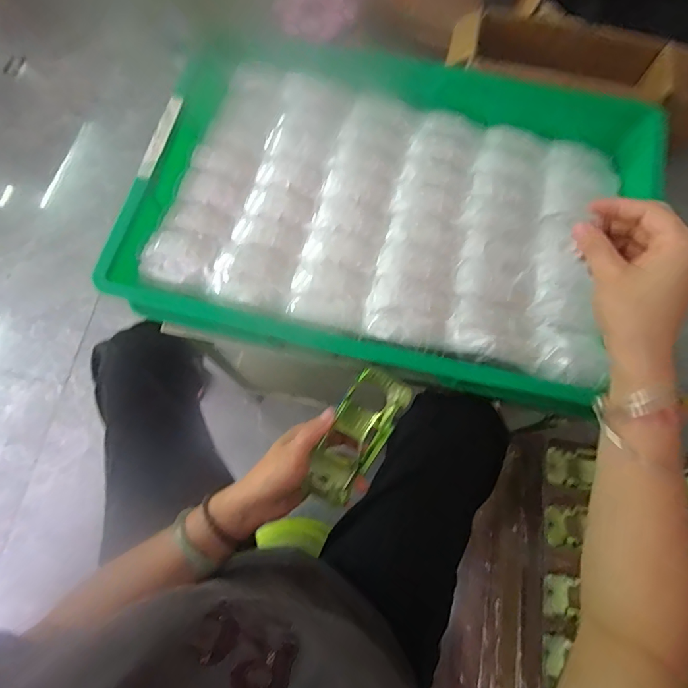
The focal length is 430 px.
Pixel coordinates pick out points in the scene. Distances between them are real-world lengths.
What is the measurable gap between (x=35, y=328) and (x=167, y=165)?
2.498 feet

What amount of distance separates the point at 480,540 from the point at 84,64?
1.547 m

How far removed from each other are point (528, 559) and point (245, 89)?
723mm

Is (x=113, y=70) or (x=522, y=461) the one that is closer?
(x=522, y=461)

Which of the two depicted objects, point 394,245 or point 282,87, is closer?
point 394,245

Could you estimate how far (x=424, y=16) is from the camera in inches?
42.92

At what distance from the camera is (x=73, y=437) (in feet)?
3.031

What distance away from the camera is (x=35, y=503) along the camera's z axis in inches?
35.42

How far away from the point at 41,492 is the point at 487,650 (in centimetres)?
91.3

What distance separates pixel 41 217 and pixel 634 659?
4.442ft

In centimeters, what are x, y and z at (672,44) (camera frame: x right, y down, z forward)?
(66.2, -60.4, 85.9)

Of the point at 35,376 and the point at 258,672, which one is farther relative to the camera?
the point at 35,376

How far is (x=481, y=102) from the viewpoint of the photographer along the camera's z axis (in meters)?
0.520

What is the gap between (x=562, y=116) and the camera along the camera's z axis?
513 mm

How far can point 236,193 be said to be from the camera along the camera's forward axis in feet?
1.604

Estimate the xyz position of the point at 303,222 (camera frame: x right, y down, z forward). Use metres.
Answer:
(-0.046, -0.137, 0.478)

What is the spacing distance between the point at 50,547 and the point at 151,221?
0.785 metres

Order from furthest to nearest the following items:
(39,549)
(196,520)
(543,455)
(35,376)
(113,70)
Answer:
(113,70), (35,376), (39,549), (543,455), (196,520)

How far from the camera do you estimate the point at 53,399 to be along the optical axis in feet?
3.127

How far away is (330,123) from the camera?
1.680ft

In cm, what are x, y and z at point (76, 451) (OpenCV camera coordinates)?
(-57.7, 23.1, 91.7)

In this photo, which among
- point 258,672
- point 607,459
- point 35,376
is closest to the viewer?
point 258,672

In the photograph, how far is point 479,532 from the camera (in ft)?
2.545
